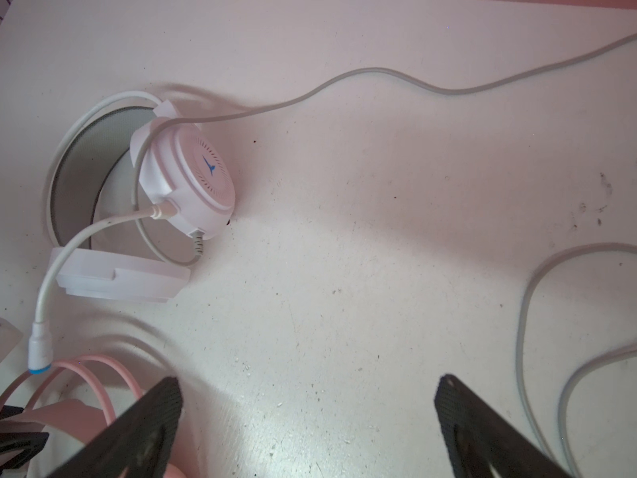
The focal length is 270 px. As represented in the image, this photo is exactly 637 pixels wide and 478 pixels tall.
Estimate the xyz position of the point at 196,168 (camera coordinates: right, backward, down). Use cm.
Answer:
(-9.7, -21.0, -5.3)

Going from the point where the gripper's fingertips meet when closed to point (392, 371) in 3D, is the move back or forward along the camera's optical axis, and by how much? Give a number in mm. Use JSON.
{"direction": "forward", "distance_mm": 129}

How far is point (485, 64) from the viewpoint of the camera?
25.7cm

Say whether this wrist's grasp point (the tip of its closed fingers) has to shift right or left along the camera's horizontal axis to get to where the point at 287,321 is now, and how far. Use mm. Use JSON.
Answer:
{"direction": "left", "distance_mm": 24}

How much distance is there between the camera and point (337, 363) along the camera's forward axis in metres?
0.232

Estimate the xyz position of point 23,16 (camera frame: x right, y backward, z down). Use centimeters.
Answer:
(-46.4, -40.0, -32.9)

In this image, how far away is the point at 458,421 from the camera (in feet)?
0.282

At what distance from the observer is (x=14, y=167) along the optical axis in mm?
344

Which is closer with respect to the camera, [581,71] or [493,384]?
[493,384]

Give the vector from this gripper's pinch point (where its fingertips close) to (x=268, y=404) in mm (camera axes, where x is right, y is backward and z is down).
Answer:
(-39, -141, 86)

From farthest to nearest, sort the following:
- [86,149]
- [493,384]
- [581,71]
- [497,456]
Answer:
1. [86,149]
2. [581,71]
3. [493,384]
4. [497,456]

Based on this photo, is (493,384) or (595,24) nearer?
(493,384)

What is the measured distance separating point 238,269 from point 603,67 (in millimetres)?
363

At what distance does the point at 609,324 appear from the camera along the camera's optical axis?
8.08 inches

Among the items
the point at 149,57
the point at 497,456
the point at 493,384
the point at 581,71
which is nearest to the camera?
the point at 497,456

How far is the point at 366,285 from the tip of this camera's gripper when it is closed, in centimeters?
15.3

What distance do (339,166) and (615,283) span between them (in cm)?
23.1

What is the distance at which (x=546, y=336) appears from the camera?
0.210m

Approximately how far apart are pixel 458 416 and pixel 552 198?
0.219 metres

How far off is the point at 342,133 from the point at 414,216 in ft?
0.343

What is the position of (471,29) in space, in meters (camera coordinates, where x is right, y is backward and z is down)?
(0.148, -0.266, -0.191)

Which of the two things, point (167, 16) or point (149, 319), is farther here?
point (167, 16)

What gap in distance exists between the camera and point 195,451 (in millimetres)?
239

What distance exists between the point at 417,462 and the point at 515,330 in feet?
0.400

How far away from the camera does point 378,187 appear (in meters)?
0.254

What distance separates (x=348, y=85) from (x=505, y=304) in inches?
9.32

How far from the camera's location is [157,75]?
328 mm
